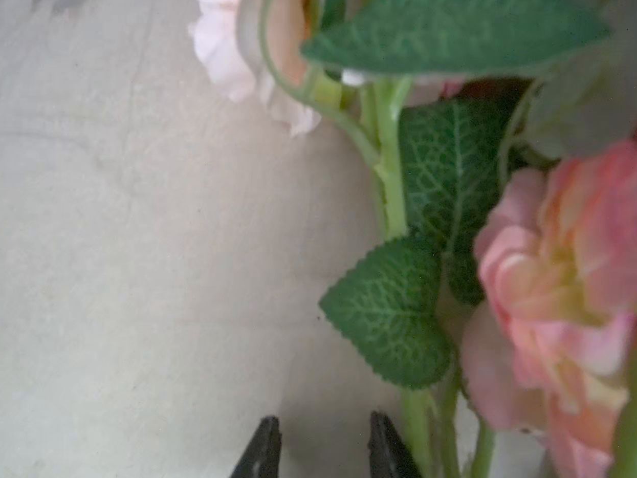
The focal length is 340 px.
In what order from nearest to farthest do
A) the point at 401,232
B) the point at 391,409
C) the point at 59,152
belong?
the point at 401,232, the point at 391,409, the point at 59,152

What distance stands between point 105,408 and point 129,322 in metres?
0.025

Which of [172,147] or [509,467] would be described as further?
[172,147]

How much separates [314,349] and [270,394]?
1.8 cm

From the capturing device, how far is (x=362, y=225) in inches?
4.06

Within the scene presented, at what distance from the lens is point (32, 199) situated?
0.387 ft

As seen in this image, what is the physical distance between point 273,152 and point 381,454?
83 millimetres

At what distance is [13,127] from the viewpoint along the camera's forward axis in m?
0.122

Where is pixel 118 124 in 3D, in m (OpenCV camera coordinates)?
(-0.067, -0.036, 0.118)

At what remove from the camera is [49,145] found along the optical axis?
0.120 metres

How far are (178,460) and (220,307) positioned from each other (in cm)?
4.4

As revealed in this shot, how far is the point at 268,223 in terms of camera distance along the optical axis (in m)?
0.107

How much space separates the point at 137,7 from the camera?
12.1cm

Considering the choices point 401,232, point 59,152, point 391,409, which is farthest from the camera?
point 59,152

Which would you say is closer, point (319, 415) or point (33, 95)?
point (319, 415)

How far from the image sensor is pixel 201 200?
111 mm

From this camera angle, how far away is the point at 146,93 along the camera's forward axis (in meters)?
0.118

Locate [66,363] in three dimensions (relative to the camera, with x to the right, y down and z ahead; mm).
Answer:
(-80, 37, 111)

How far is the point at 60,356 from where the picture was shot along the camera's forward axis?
111 millimetres

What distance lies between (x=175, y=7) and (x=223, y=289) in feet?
0.300

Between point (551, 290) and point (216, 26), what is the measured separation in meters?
0.089

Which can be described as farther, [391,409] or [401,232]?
[391,409]

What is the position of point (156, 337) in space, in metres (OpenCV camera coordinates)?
(-0.050, 0.029, 0.108)
